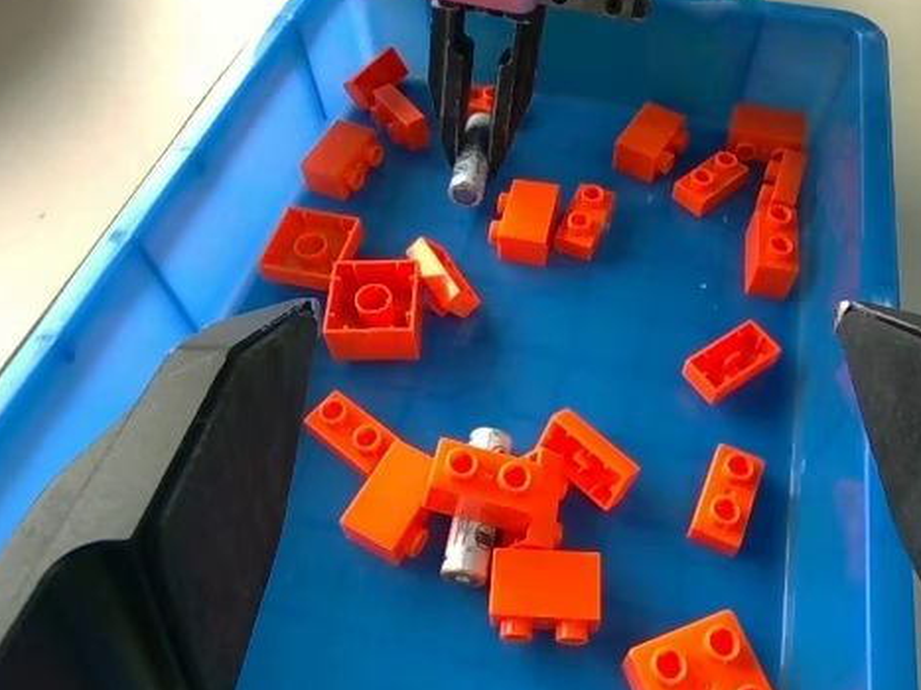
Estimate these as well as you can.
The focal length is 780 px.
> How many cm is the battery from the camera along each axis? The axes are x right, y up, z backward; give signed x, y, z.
(-1.3, -6.9, -21.6)
